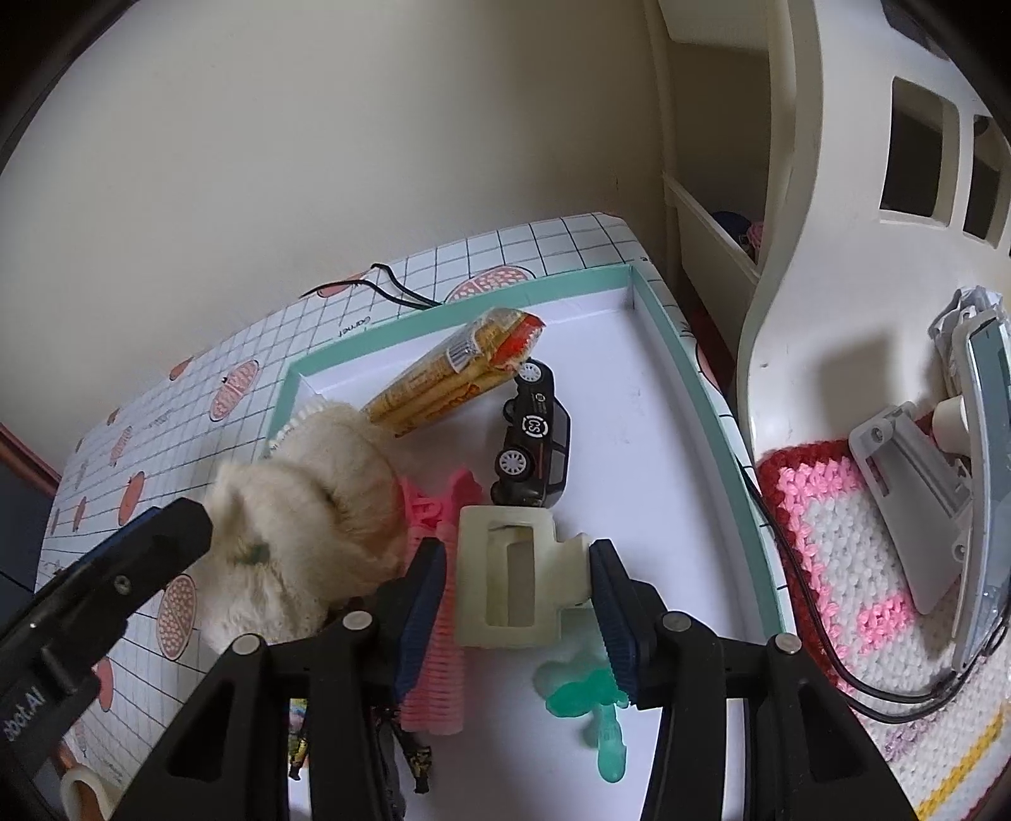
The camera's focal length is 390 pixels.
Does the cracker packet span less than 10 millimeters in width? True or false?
False
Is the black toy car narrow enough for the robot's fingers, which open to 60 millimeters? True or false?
True
